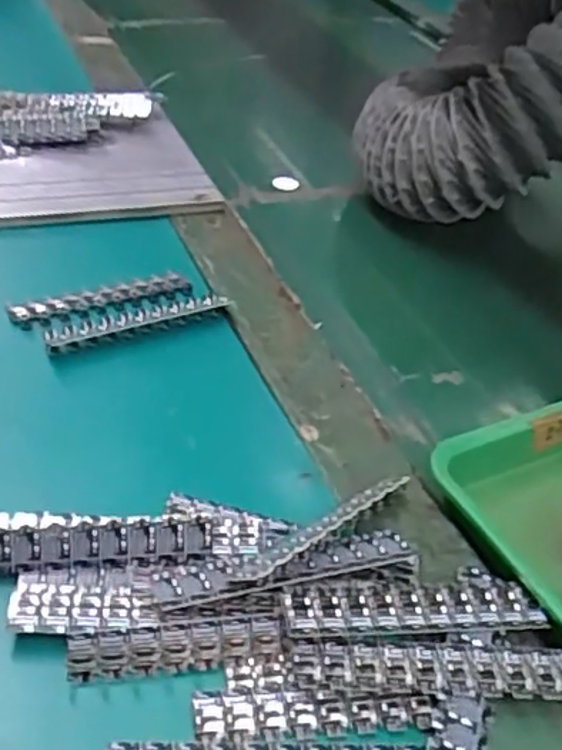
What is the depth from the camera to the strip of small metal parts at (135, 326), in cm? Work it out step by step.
Opposite edges: (44, 343), (228, 300)
Real size across the line of sight ~ 10.6 cm
Size in pixels = sqrt((228 - 44)**2 + (343 - 300)**2) = 189 px
Focal length ~ 800 px
Distance = focal length * real size / size in pixels = 800 * 10.6 / 189 = 44.9 cm
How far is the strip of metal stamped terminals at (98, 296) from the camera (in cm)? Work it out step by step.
Opposite edges: (8, 317), (188, 281)
Real size across the line of sight ~ 10.7 cm
Size in pixels = sqrt((188 - 8)**2 + (317 - 281)**2) = 184 px
Distance = focal length * real size / size in pixels = 800 * 10.7 / 184 = 46.5 cm
